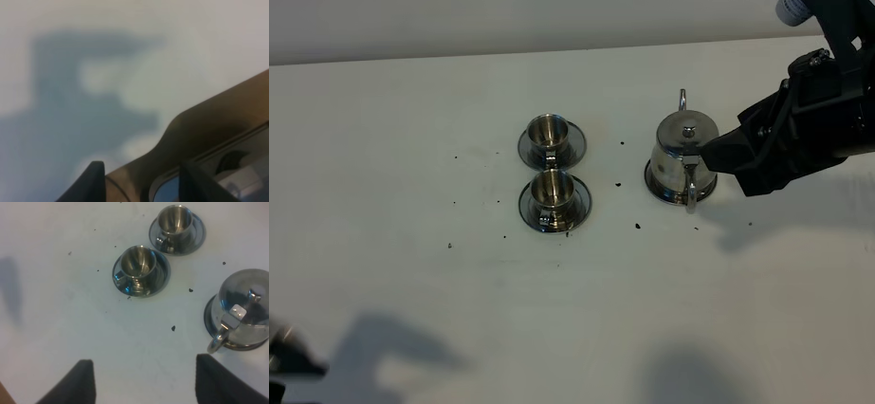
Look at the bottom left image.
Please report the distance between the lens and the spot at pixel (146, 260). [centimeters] 37.4 centimeters, roughly.
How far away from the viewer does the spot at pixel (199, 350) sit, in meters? Approximately 0.334 meters.
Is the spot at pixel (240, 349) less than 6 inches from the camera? no
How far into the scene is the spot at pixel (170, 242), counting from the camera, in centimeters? Estimated at 39.3 centimeters.
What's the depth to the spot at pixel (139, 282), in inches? I'd say 14.6 inches.
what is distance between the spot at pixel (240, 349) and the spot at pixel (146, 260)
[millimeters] My estimate is 210 millimeters.
